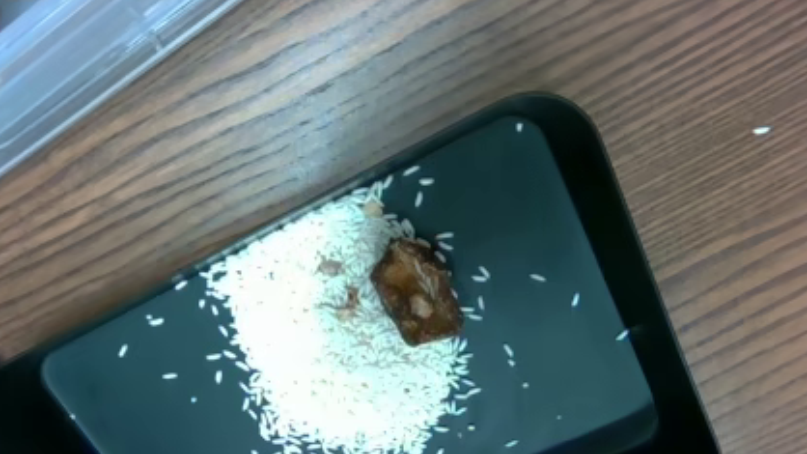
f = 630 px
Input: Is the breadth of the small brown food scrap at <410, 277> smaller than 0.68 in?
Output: No
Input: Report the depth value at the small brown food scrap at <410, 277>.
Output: About 9.8 in
